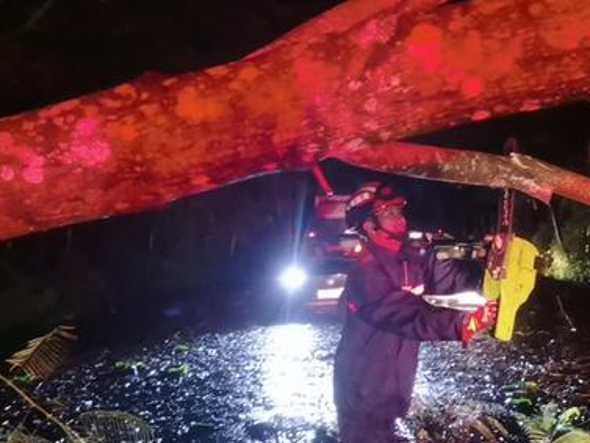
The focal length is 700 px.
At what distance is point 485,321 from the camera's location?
3683 millimetres

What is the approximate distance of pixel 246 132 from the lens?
1793mm

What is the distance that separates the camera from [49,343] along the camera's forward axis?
293 centimetres

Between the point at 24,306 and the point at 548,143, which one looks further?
the point at 548,143

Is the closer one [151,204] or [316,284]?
[151,204]

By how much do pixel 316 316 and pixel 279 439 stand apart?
18.4 feet

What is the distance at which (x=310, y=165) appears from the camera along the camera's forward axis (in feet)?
6.61

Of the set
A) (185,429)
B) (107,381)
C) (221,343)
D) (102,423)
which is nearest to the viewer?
(102,423)

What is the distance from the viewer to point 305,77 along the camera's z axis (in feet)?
5.84

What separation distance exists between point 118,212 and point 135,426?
6.19 feet

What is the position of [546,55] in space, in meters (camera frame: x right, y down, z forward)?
(0.61, -0.40, 1.66)

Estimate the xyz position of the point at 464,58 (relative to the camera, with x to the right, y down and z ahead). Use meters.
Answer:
(0.41, -0.39, 1.69)

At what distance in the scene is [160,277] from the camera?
1717 centimetres

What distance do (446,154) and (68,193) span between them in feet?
4.73

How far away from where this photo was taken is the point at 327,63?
5.82 feet

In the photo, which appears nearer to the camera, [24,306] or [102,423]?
[102,423]

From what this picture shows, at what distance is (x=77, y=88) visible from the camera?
44.8 feet

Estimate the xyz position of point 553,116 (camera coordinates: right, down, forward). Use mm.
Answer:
(5873, -2386, 15656)

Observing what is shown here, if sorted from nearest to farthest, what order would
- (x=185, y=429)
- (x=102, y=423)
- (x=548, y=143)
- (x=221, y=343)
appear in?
(x=102, y=423) < (x=185, y=429) < (x=221, y=343) < (x=548, y=143)

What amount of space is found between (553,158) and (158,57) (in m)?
8.54

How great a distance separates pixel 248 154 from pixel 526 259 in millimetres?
2013

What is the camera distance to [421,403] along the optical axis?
22.5 ft

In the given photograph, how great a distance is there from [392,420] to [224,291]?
11649 millimetres
